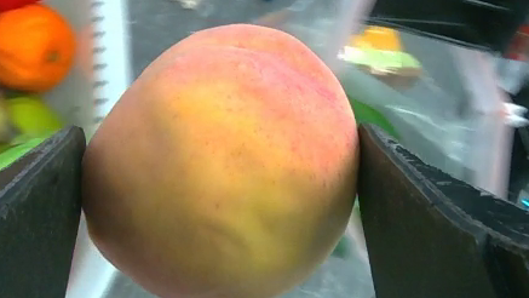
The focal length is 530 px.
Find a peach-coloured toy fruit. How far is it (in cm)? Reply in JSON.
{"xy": [226, 131], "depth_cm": 11.7}
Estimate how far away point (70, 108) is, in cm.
44.5
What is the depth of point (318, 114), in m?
0.128
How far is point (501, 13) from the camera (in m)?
0.247
